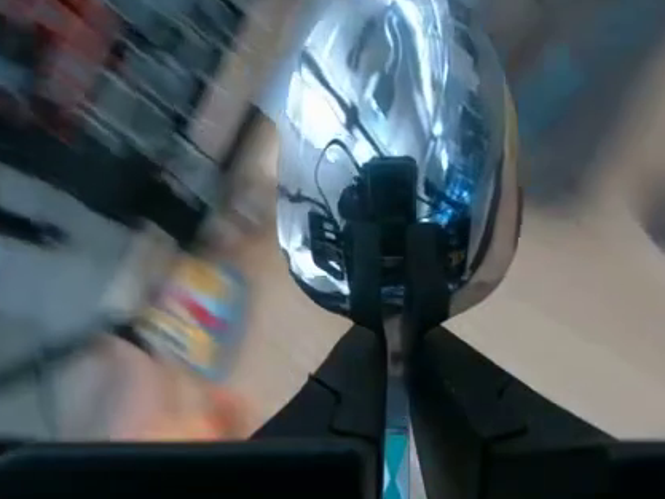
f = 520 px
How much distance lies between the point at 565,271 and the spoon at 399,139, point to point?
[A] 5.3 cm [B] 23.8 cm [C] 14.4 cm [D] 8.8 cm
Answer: [B] 23.8 cm
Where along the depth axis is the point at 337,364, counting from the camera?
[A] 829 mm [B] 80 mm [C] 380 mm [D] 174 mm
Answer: [B] 80 mm
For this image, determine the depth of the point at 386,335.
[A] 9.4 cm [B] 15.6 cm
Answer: [A] 9.4 cm
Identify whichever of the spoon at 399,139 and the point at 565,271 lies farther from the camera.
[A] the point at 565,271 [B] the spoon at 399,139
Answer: [A] the point at 565,271
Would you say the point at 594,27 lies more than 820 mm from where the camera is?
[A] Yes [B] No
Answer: [B] No
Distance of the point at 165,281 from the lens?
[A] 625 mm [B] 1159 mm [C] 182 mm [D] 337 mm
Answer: [A] 625 mm
